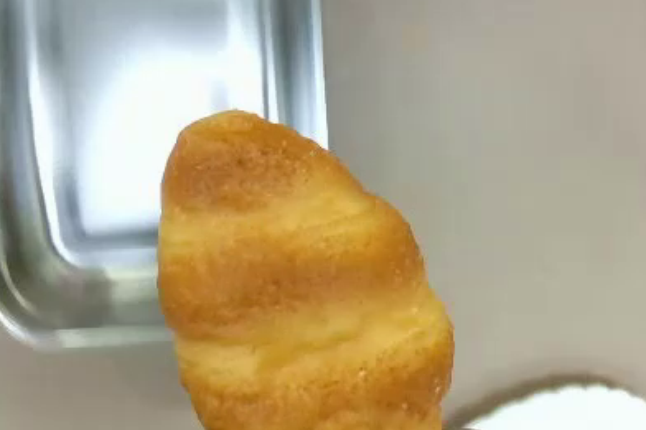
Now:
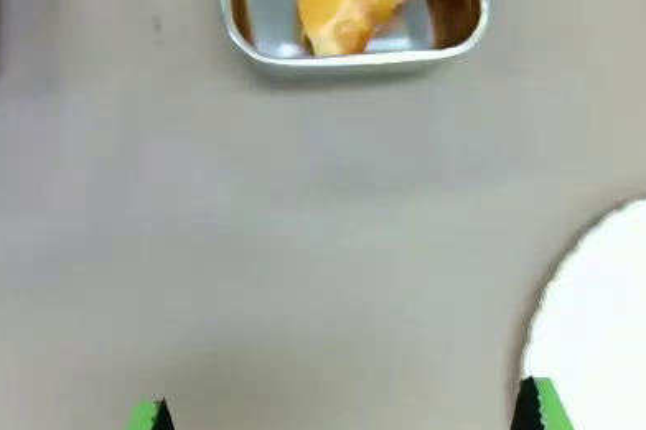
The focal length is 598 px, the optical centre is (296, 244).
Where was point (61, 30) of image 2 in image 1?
out of view
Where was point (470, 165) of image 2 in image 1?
hidden
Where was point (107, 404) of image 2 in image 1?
out of view
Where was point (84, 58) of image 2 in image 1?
out of view
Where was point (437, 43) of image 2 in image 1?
hidden
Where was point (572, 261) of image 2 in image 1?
out of view
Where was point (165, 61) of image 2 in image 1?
out of view
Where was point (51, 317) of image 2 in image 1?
out of view
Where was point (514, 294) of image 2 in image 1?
out of view
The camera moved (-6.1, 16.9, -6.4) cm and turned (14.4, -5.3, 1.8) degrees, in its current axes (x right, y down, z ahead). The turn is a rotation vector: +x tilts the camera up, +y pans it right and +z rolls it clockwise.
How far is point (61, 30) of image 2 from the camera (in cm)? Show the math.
In image 1: out of view, so can't triangulate
Depth ≈ 30.7 cm
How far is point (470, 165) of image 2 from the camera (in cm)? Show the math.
In image 1: hidden, so can't triangulate
Depth ≈ 31.9 cm
